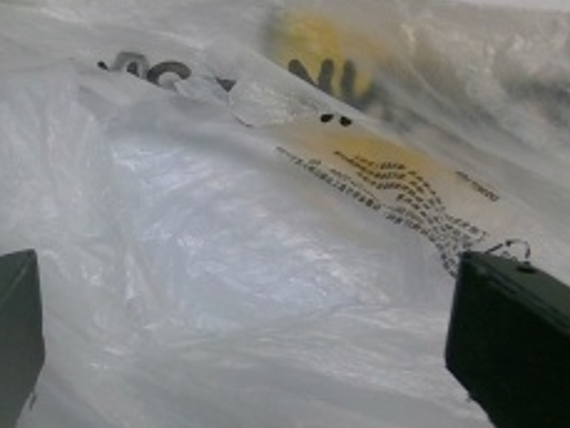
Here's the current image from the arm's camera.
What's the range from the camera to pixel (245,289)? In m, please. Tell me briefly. The distance from the camera to pixel (245,289) is 0.194 m.
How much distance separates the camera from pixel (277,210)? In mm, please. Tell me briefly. The distance from the camera to pixel (277,210) is 223 mm.
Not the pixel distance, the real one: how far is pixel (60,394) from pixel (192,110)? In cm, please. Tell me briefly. Straight-line distance, pixel (60,394) to pixel (192,110): 14.9 cm.
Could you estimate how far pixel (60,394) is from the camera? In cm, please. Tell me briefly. Measured from the camera, pixel (60,394) is 16.1 cm away.
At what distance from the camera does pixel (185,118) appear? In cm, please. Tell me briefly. From where the picture was taken, pixel (185,118) is about 26.0 cm away.
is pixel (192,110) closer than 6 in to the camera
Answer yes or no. no
